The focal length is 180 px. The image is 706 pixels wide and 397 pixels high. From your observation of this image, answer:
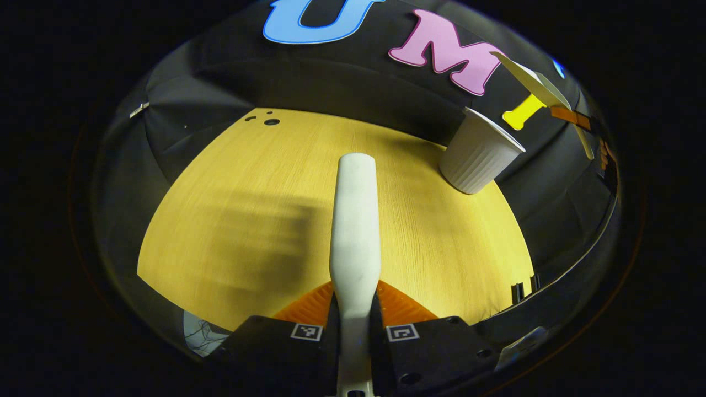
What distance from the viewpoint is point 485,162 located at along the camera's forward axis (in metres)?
0.369

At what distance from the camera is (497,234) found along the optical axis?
1.283 feet

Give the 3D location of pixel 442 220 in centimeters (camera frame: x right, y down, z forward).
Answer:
(21.0, 4.7, 37.4)

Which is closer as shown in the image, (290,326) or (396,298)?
(290,326)

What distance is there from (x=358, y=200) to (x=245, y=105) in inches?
28.26

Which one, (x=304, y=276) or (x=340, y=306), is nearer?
(x=340, y=306)

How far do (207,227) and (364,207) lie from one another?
29.2 cm

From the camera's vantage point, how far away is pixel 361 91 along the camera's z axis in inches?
18.82

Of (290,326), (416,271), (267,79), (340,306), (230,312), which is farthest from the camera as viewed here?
(267,79)

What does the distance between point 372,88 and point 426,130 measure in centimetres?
28.3

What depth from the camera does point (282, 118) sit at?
0.520m

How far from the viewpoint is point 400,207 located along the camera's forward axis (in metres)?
0.371

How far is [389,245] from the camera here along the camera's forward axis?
0.303 metres

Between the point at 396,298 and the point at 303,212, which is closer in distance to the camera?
the point at 396,298

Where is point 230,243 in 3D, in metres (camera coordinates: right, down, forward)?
(-0.200, 0.076, 0.232)

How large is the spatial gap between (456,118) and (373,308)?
706 mm

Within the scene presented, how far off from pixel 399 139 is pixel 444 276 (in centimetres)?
52.1

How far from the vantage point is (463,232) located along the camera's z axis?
0.364 meters

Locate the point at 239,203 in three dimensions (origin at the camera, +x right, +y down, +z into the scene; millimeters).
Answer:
(-213, 2, 283)

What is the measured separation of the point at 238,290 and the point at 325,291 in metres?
0.178

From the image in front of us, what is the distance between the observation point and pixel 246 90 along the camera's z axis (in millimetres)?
436

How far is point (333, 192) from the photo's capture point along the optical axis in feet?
1.160

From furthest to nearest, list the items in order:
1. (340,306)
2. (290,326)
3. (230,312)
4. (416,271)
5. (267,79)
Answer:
(267,79)
(416,271)
(230,312)
(340,306)
(290,326)
